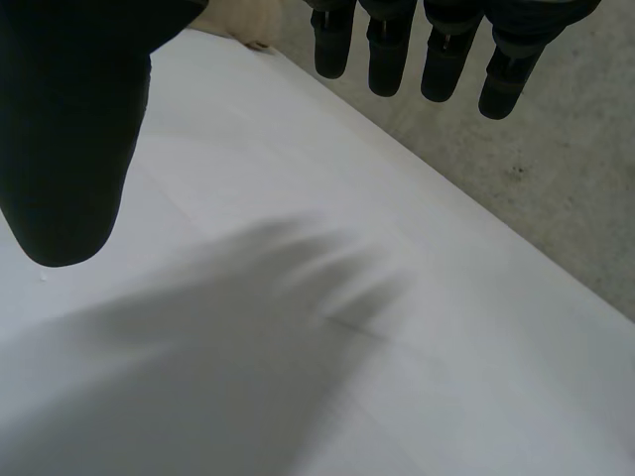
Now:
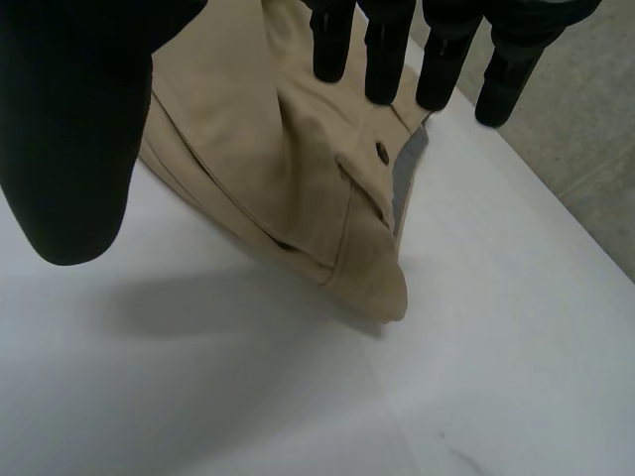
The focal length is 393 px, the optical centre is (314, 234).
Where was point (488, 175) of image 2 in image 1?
[323, 119]
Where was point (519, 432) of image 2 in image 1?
[381, 296]
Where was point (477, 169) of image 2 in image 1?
[312, 116]
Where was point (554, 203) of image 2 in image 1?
[386, 138]
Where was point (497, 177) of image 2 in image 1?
[332, 121]
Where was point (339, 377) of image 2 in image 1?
[207, 282]
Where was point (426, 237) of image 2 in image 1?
[271, 169]
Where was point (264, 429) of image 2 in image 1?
[137, 333]
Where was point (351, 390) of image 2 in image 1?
[221, 290]
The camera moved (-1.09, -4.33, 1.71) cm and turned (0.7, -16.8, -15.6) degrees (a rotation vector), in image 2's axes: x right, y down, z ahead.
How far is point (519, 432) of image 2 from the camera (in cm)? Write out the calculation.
Same point in image 1: (381, 296)
Lens distortion: small
Without the rotation = (381, 296) rotated by (-0.7, 16.8, 15.6) degrees = (486, 341)
Disparity in y = 341 − 432 = -91 px
Pixels from centre = 341 − 234 = 107 px
Depth = (focal length × move down − pixels from centre × move ahead) ÷ disparity = (393 × (-4.33) − 107 × 1.71) ÷ (-91) = (-1701.69 − 182.97) ÷ (-91) = -1884.66 ÷ (-91) = 20.7 cm
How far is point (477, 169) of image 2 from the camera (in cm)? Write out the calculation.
Same point in image 1: (312, 116)
Lens distortion: small
Without the rotation = (312, 116) rotated by (-0.7, 16.8, 15.6) degrees = (462, 135)
Disparity in y = 135 − 169 = -34 px
Pixels from centre = 135 − 234 = -99 px
Depth = (focal length × move down − pixels from centre × move ahead) ÷ disparity = (393 × (-4.33) − (-99) × 1.71) ÷ (-34) = (-1701.69 − (-169.29)) ÷ (-34) = -1532.4 ÷ (-34) = 45.1 cm
